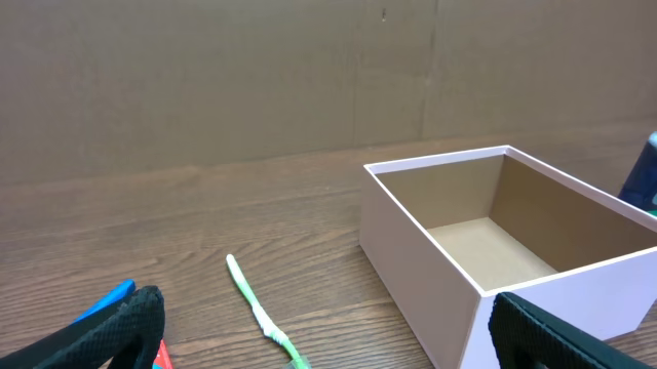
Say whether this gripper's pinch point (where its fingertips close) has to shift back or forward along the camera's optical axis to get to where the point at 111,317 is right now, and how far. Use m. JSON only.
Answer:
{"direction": "back", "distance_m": 0.022}

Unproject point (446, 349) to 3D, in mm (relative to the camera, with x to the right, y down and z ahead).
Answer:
(83, 118, 238)

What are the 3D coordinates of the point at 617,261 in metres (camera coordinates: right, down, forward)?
(0.189, 0.050, 0.217)

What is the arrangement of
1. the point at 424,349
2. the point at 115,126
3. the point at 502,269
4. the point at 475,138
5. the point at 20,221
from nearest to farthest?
the point at 424,349, the point at 502,269, the point at 20,221, the point at 115,126, the point at 475,138

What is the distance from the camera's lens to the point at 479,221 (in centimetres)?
43.0

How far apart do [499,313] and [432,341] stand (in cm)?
19.0

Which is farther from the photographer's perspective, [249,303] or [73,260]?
[73,260]

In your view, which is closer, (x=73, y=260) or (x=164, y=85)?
(x=73, y=260)

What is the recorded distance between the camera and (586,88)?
28.80 inches

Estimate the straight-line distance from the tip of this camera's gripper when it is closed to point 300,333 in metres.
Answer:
0.21

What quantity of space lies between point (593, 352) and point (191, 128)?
0.58 m

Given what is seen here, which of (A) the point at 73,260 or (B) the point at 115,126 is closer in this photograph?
(A) the point at 73,260

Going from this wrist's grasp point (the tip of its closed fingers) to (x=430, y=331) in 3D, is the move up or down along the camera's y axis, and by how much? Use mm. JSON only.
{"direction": "down", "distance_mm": 80}

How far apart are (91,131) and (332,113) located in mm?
392

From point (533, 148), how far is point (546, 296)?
529 millimetres

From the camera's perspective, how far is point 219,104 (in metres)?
0.55

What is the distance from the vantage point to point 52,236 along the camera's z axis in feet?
1.35

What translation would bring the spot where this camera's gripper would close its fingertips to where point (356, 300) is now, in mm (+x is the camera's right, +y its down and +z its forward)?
(26, 76, 223)

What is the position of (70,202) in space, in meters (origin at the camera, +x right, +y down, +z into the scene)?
(-0.379, 0.024, 0.481)

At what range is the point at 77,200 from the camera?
486 mm

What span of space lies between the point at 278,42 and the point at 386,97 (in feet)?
0.72

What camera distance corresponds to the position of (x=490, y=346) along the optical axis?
22.0 centimetres

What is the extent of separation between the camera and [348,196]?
19.33 inches

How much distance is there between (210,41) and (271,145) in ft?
0.63

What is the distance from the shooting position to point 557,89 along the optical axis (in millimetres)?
713

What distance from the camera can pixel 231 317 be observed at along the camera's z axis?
0.988ft

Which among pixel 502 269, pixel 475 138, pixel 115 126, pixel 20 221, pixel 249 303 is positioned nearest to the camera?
pixel 249 303
